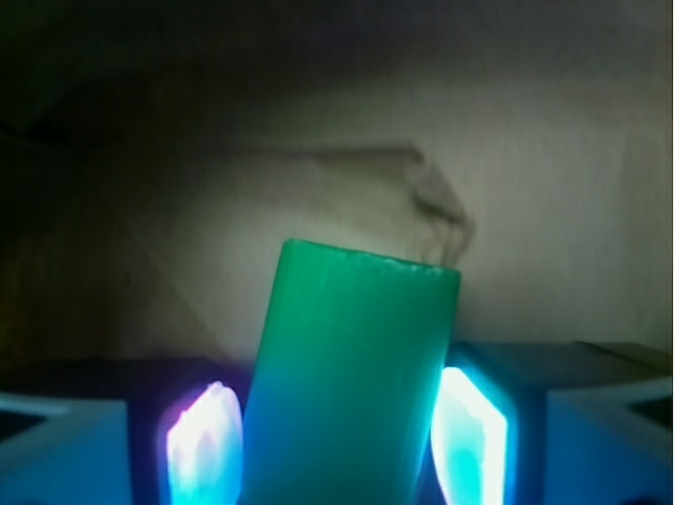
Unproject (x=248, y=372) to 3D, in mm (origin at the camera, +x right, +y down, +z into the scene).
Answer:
(-15, 24, 71)

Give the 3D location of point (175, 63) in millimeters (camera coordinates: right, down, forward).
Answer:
(-30, -40, 70)

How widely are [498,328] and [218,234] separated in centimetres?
5.8

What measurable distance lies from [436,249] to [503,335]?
0.064 feet

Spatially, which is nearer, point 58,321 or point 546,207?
point 546,207

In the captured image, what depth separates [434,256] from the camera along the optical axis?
0.065 meters

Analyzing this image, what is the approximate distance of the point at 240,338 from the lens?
0.235 ft

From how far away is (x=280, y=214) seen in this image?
71 millimetres

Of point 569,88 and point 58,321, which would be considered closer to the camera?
point 569,88

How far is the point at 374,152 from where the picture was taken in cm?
6.7

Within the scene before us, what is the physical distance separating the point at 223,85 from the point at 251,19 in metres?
0.015

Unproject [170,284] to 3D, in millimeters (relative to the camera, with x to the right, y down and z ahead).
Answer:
(-33, 6, 76)

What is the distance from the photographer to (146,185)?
79mm

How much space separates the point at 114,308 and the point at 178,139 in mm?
42

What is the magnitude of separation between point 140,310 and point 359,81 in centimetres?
6.8

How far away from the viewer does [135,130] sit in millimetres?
79

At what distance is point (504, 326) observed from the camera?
0.062 m

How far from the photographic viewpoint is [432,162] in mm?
65

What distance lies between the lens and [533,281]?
6.1 centimetres

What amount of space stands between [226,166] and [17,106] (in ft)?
0.138
